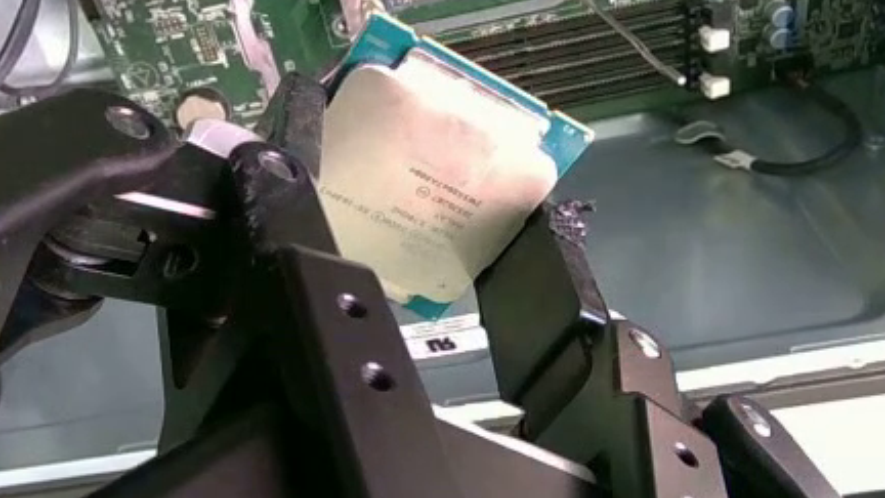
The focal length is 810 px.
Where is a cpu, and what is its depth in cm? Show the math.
Location: (439, 197)
Endpoints: (326, 101), (517, 232)
Size in the image = √((517 - 326)² + (232 - 101)²) = 232 px
Real size ≈ 4.2 cm
Distance from the camera = focal length · real size / size in the image = 810 · 4.2 / 232 = 14.7 cm
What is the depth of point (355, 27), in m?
0.308
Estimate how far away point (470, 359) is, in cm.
24.9
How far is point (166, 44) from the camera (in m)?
0.320
